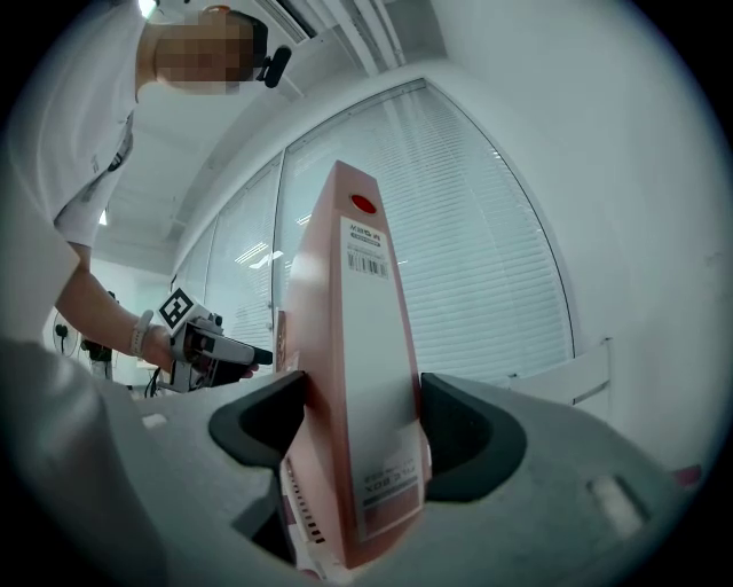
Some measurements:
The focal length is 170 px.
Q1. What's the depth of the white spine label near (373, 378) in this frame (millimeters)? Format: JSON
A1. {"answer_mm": 74}

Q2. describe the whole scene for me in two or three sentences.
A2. a fisheye view shows a pink box file with a white label held between two dark gripper fingers. on the left, a person in a light top with a blurred face is holding another gripper device with a black and white marker on it. behind them are big windows with blinds and a white ceiling with pipes.

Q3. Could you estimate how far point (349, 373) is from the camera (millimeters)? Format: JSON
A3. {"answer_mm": 71}

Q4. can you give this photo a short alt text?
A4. a gripper's black jaws hold a pink file box upright in a white room with window blinds.

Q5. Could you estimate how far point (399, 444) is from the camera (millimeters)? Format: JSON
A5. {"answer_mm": 64}

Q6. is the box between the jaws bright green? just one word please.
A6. no

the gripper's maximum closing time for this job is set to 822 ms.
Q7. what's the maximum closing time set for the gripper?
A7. it's set to 822 ms.

